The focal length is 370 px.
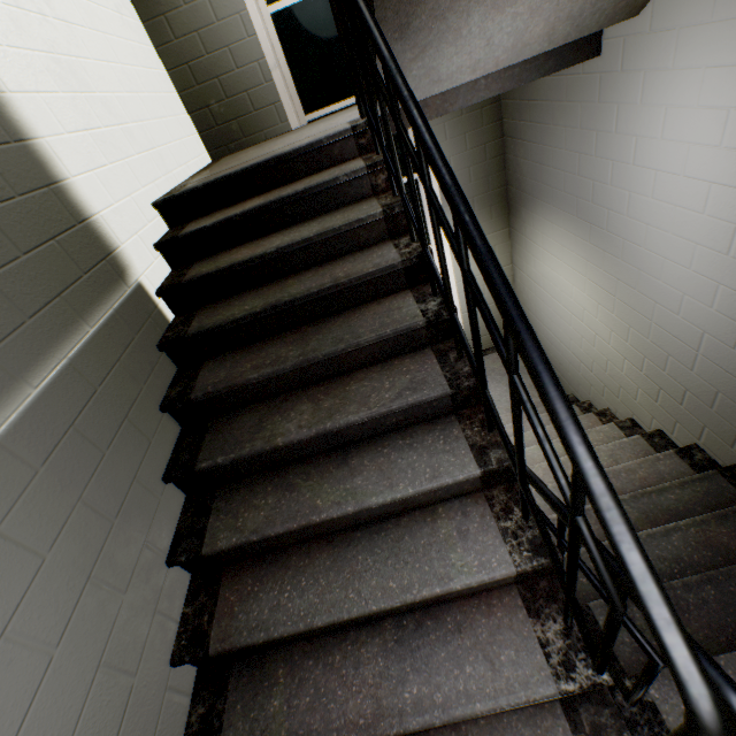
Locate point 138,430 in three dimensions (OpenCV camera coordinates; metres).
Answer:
(-1.01, 0.28, 1.62)

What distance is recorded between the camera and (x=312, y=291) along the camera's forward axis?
73.2 inches

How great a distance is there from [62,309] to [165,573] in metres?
1.13

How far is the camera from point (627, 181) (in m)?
2.46

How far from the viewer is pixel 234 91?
3.47 meters

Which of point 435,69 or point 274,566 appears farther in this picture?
point 435,69

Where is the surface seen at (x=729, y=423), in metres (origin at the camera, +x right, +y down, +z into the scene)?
(2.25, 0.35, 2.29)

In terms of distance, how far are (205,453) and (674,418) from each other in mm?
3227

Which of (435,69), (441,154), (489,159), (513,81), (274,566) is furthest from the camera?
(489,159)

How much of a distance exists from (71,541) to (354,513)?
963 millimetres

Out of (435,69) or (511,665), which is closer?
(511,665)

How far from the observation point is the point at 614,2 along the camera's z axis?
183 cm

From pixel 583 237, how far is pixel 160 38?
159 inches

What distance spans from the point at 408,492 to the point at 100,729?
1.17 m

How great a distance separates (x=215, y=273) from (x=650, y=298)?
9.51 feet

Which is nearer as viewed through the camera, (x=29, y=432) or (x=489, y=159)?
(x=29, y=432)

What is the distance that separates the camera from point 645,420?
10.2 feet

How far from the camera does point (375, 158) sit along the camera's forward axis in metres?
2.15

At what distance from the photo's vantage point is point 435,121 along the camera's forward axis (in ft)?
12.5

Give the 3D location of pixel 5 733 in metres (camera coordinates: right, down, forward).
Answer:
(-0.88, 0.88, 0.89)

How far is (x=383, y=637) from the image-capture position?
140cm

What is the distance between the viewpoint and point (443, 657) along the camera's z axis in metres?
1.30

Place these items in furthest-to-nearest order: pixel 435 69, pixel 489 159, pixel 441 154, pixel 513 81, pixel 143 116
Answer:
pixel 489 159, pixel 143 116, pixel 513 81, pixel 435 69, pixel 441 154
